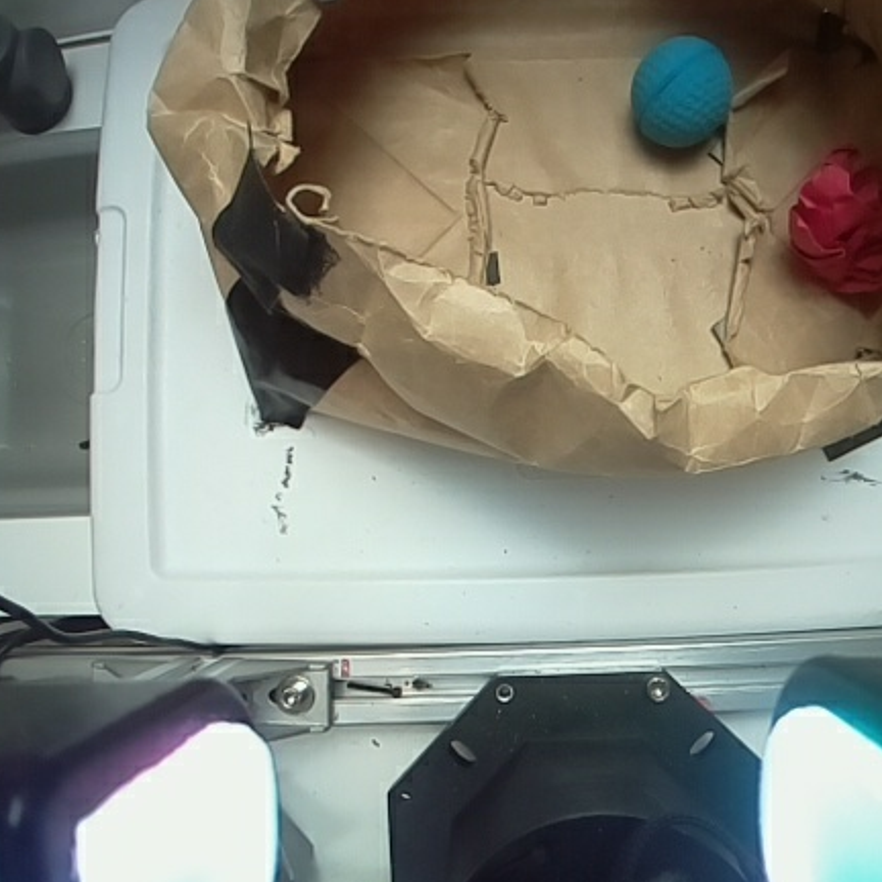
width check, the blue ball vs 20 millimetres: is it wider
yes

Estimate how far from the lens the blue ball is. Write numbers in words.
two hundred fifty-nine millimetres

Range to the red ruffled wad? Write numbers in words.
two hundred fifty-three millimetres

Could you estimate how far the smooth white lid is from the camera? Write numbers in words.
two hundred seventy-seven millimetres

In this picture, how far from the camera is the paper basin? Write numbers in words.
one hundred eighty-one millimetres

